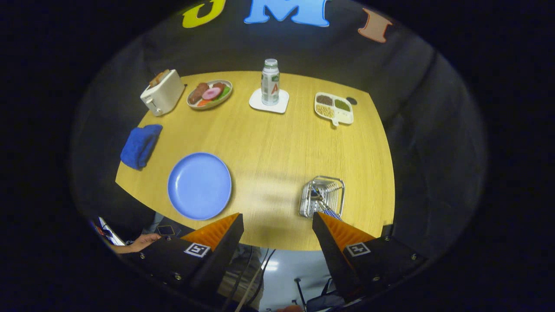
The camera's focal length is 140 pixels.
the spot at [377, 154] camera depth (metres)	0.420
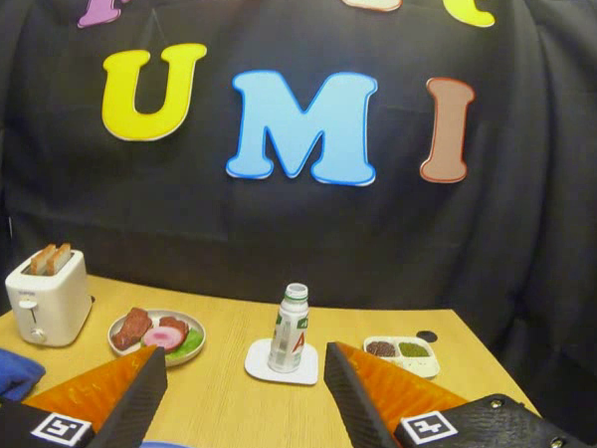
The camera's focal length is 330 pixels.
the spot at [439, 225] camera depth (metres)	0.602
